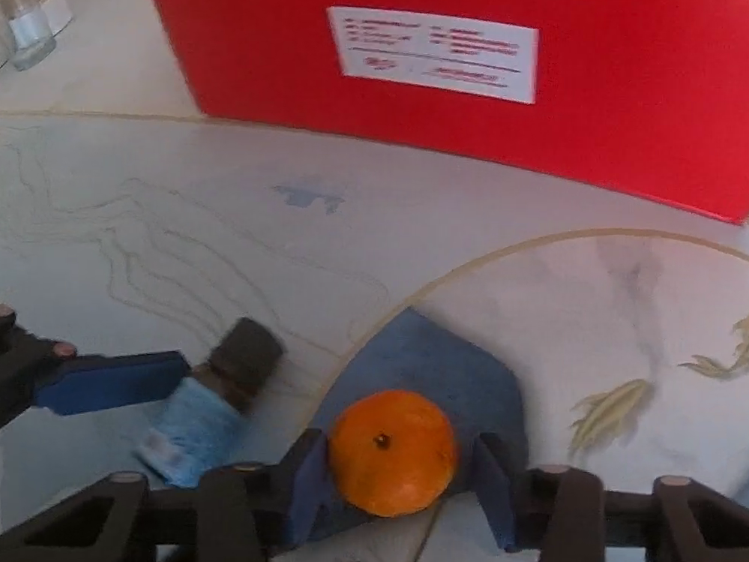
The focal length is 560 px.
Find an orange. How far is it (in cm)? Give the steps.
Position in the image: (392, 449)
Edges: (373, 394), (412, 512)
Apparent size = sqrt((412 - 373)**2 + (512 - 394)**2) = 124 px
Actual size ~ 3.1 cm
Distance = focal length * actual size / apparent size = 560 * 3.1 / 124 = 14.0 cm
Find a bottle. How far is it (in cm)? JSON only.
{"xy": [196, 436], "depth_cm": 16.3}
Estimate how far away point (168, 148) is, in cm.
27.7
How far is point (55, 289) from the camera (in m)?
0.233
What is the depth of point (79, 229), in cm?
25.4
